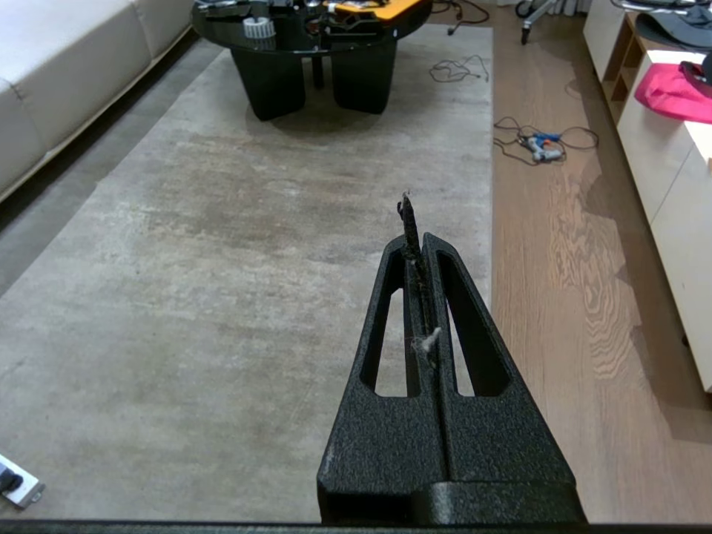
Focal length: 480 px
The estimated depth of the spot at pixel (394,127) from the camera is 2.01 m.
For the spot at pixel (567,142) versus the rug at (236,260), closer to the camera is the rug at (236,260).
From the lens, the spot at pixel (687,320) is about 1.14 m away.
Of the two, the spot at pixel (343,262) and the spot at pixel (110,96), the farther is the spot at pixel (110,96).
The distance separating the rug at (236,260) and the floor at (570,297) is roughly 1.00 m.
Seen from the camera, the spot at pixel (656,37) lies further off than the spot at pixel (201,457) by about 0.55 m.
